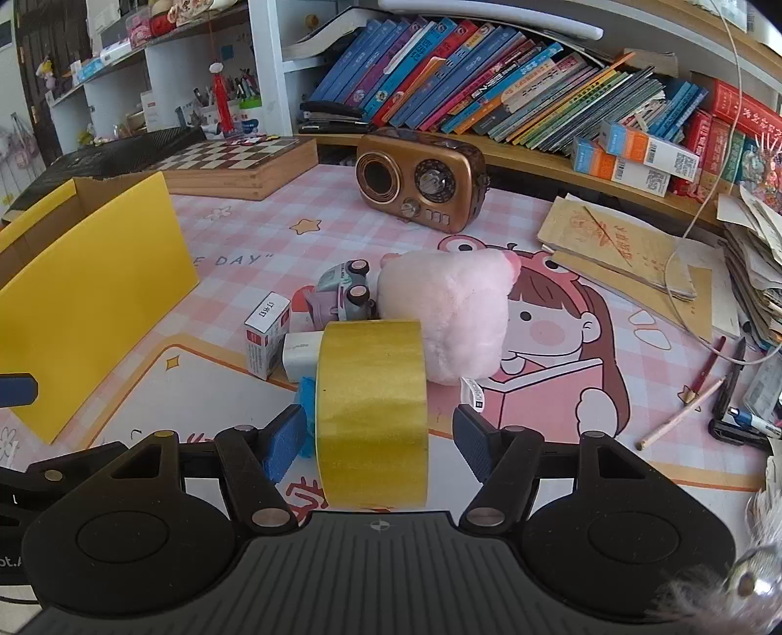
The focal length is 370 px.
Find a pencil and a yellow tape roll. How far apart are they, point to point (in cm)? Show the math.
Pencil: at (674, 418), depth ≈ 18.8 cm
Yellow tape roll: at (372, 406), depth ≈ 13.4 cm
Offset across the image ≈ 21.5 cm
Depth offset = 18.8 - 13.4 = 5.4 cm
Total distance = sqrt(offset across the image^2 + depth offset^2) = sqrt(21.5^2 + 5.4^2) = 22.2 cm
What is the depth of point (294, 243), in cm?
36.2
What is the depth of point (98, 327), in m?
0.226
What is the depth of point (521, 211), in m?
0.398
